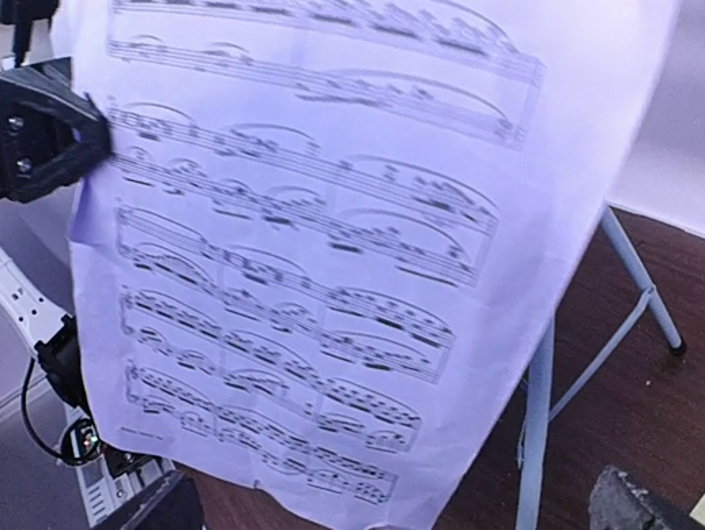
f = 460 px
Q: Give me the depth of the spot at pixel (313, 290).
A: ~0.168 meters
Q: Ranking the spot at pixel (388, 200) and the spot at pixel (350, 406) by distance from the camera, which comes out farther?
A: The spot at pixel (350, 406)
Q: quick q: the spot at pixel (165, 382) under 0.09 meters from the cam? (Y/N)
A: N
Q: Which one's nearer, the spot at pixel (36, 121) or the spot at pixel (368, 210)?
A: The spot at pixel (368, 210)
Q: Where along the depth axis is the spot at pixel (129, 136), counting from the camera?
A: ~0.161 meters
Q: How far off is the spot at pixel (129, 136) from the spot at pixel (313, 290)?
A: ~0.094 meters
